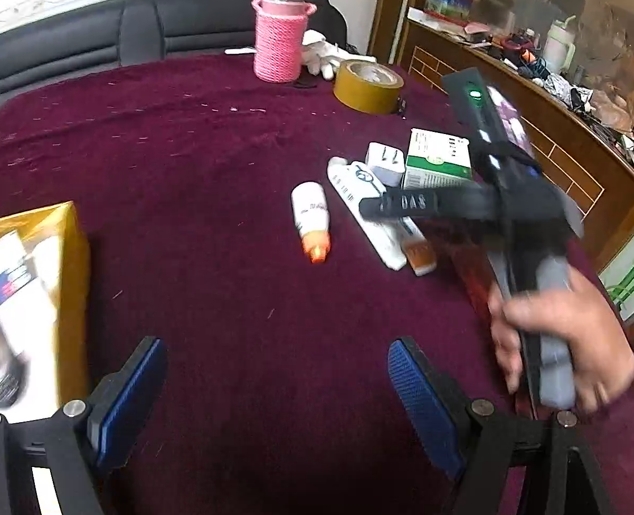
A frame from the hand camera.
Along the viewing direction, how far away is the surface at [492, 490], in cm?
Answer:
About 4.7cm.
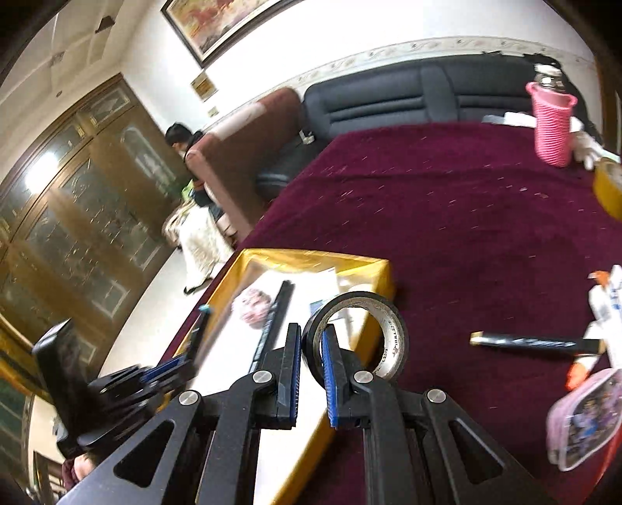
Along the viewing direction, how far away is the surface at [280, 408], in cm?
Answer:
About 6.7cm.
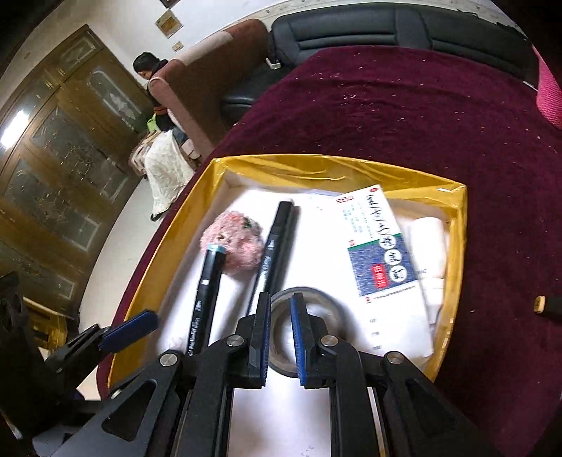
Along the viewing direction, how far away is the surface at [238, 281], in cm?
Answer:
About 17.0cm.
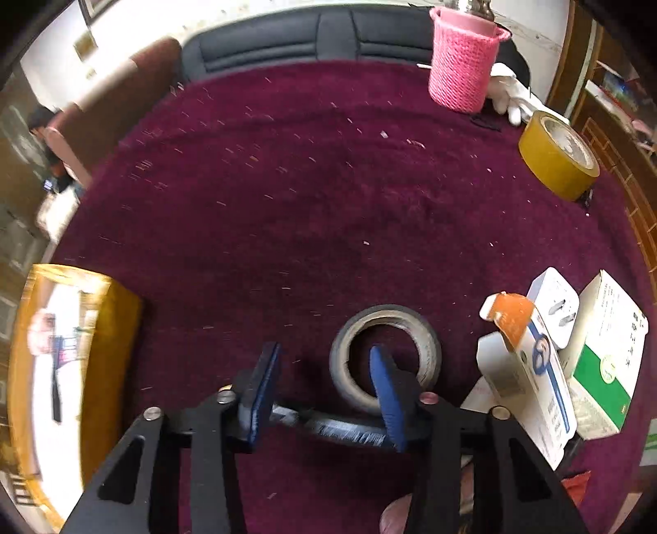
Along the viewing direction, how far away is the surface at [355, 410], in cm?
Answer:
About 12.4cm.
